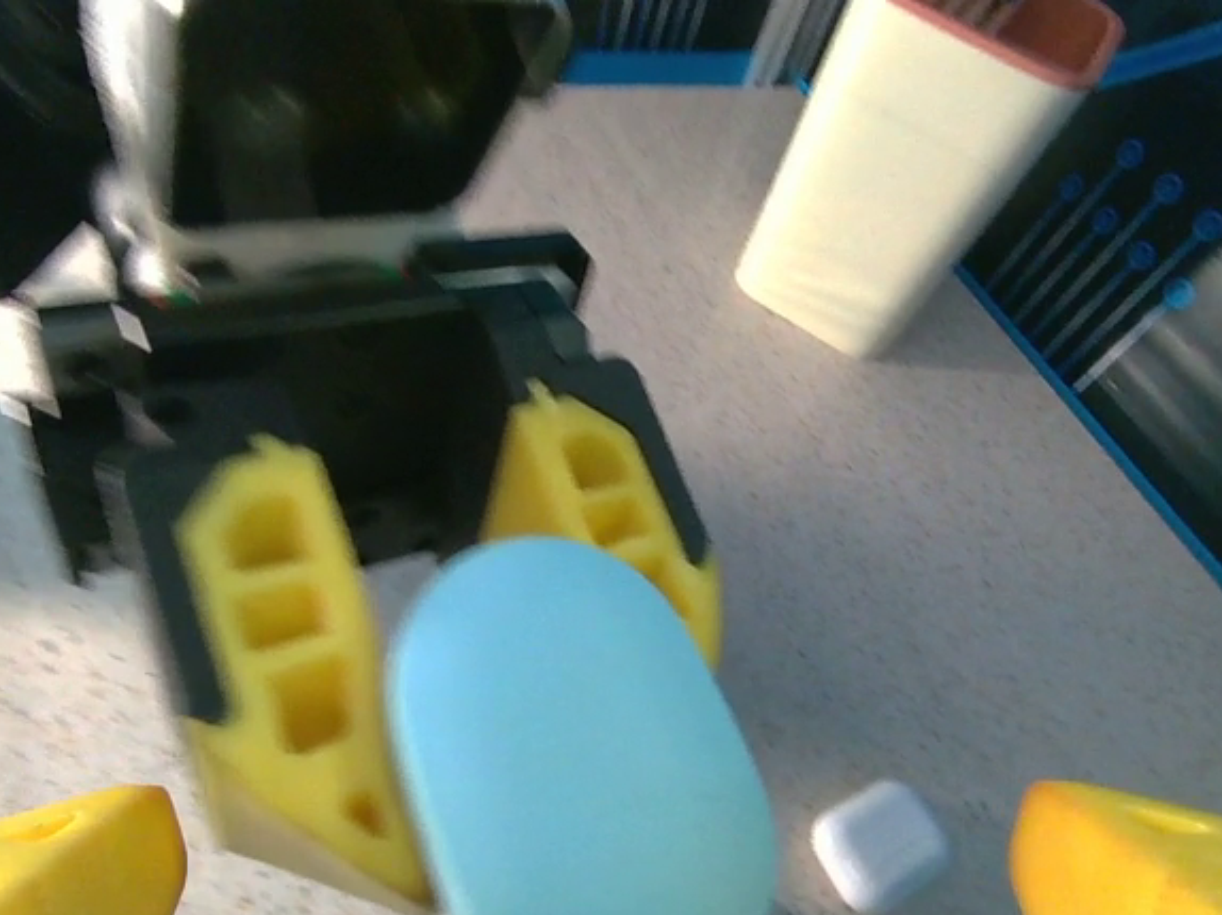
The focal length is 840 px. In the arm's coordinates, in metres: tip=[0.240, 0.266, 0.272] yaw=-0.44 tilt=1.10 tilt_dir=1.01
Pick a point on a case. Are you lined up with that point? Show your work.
Case: at (580, 777)
Where the gripper would land, going straight down: (593, 829)
Error right in the image ≈ -0.001 m
Error up in the image ≈ 0.005 m
Image right, in the arm's axes = (cos(yaw), sin(yaw)) = (cos(-0.44), sin(-0.44)) = (0.905, -0.426)
Image up, in the arm's axes = (-sin(yaw), cos(yaw)) = (0.426, 0.905)
Move = error right × image right + error up × image up = -0.001 × (0.905, -0.426) + 0.005 × (0.426, 0.905) = (0.001, 0.005) m
Goal = tip + move = (0.240, 0.266) + (0.001, 0.005) = (0.241, 0.271) m
Length of the move = √(0.001² + 0.005²) = 0.005 m
Lined up (within 0.02 m)? 0.005 < 0.02, so yes
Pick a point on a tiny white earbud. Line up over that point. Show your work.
Tiny white earbud: at (878, 845)
Where the gripper would land, going straight down: (593, 829)
Error right in the image ≈ 0.183 m
Error up in the image ≈ 0.069 m
Image right, in the arm's axes = (cos(yaw), sin(yaw)) = (cos(-0.44), sin(-0.44)) = (0.905, -0.426)
Image up, in the arm's axes = (-sin(yaw), cos(yaw)) = (0.426, 0.905)
Move = error right × image right + error up × image up = 0.183 × (0.905, -0.426) + 0.069 × (0.426, 0.905) = (0.195, -0.016) m
Goal = tip + move = (0.240, 0.266) + (0.195, -0.016) = (0.435, 0.250) m
Length of the move = √(0.195² + (-0.016)²) = 0.196 m
Lined up before the move (within 0.02 m)? 0.196 ≥ 0.02, so no
